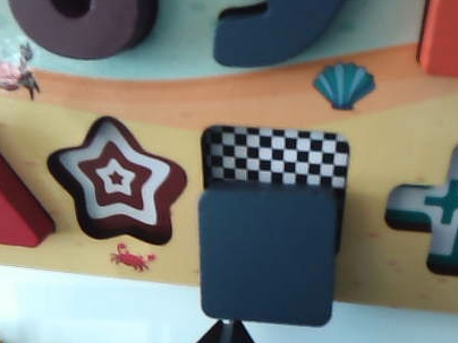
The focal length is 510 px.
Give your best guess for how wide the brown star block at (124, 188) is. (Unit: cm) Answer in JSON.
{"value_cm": 3.5}
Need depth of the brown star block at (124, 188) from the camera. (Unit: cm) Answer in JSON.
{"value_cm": 14.0}
